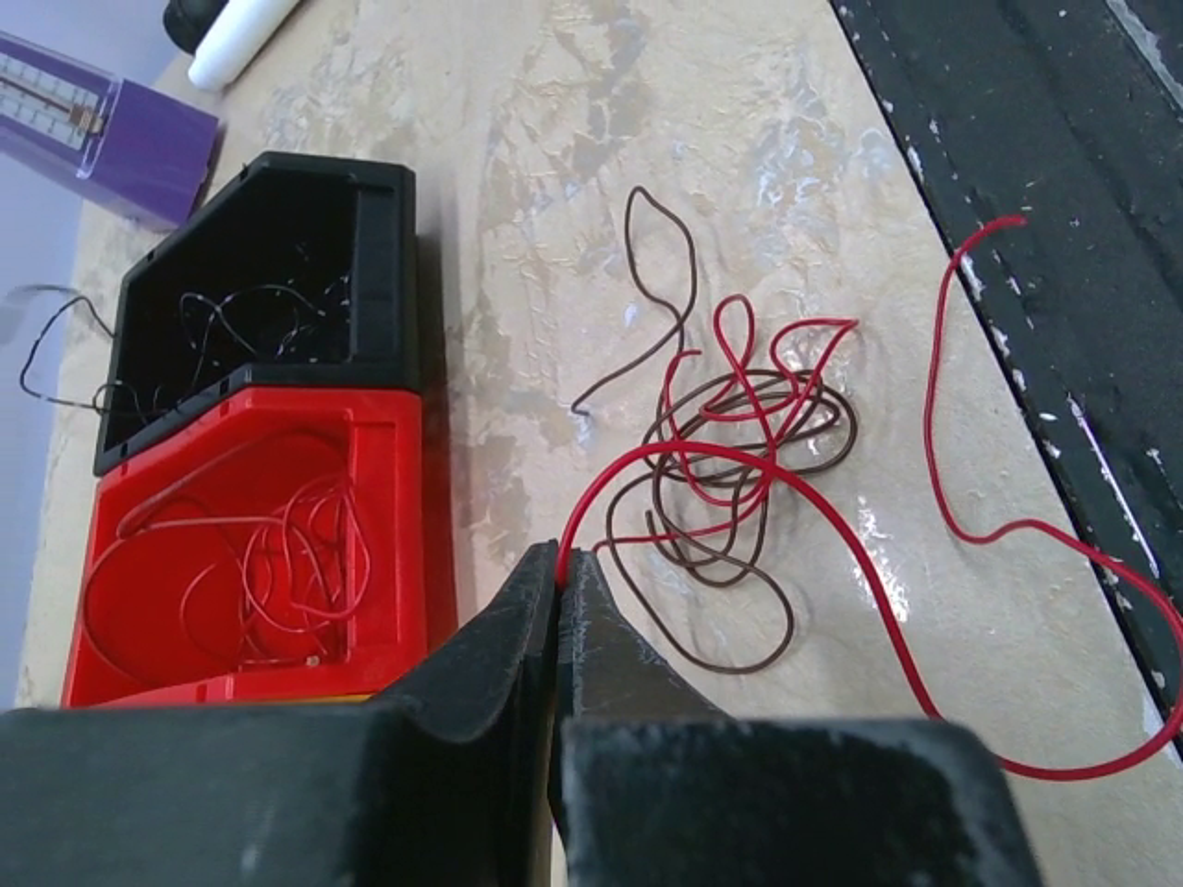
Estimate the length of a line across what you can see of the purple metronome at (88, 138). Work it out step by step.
Physical size ≈ 8.7 cm
Opposite edges: (68, 187), (114, 79)
Size in pixels = √((114 - 68)² + (187 - 79)²) = 117 px
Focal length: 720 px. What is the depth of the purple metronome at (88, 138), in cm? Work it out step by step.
Depth = focal length · physical size / size in pixels = 720 · 8.7 / 117 = 53.5 cm
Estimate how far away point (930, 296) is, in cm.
21.5
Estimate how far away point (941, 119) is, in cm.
22.4
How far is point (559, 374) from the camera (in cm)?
29.7
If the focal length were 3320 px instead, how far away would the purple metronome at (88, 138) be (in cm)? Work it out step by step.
Depth = focal length · physical size / size in pixels = 3320 · 8.7 / 117 = 246.9 cm
